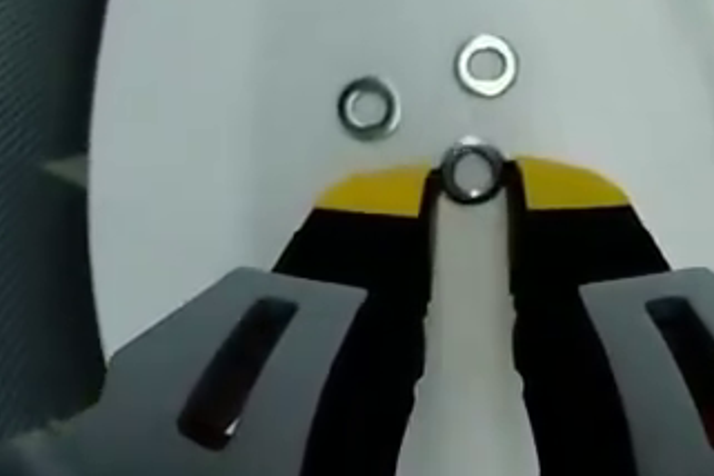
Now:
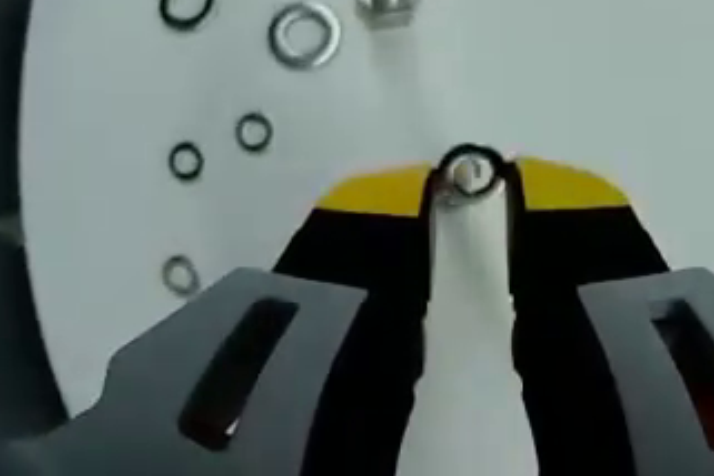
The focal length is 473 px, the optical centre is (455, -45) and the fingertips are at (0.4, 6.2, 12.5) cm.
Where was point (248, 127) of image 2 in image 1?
[474, 55]
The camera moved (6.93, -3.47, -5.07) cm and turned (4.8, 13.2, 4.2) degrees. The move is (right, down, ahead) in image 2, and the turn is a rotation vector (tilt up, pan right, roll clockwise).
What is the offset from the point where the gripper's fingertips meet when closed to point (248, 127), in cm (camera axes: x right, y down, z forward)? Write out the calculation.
Same point in image 1: (474, 55)
Lens distortion: too large to triangulate
Estimated depth ~ 19.0 cm
Right of the camera ~ -9.4 cm
Down from the camera ~ 7.9 cm
Offset = (right, down, depth) - fingertips = (-9.4, 7.9, 19.0) - (0.4, 6.2, 12.5) = (-9.8, 1.7, 6.5) cm
Is that point where the fingertips would close? no
